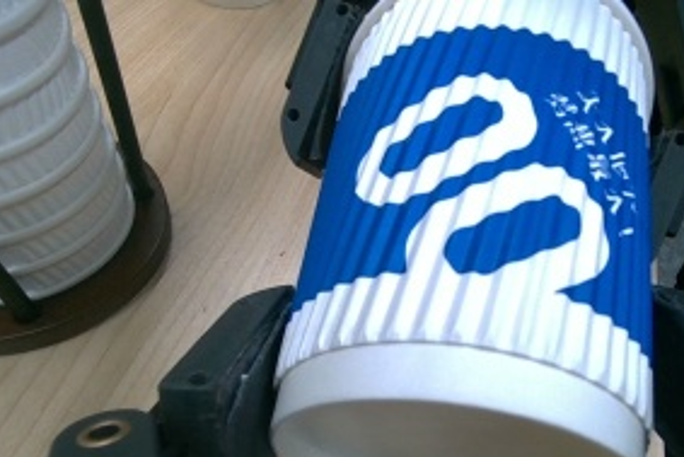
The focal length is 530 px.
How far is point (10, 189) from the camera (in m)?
0.15
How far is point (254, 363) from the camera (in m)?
0.07
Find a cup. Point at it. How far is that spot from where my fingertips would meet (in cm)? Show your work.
Where the fingertips would meet: pixel (456, 325), depth ~ 11.4 cm
Cup: pixel (462, 417), depth ~ 6.0 cm
Forward = object depth - fingertip depth = 6.0 - 11.4 = -5.4 cm
Right of the fingertips ~ -0.4 cm
Down from the fingertips ~ 0.7 cm
Straight-line distance = sqrt(forward**2 + right**2 + down**2) = sqrt((-5.4)**2 + (-0.4)**2 + 0.7**2) = 5.5 cm
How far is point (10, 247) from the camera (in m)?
0.16
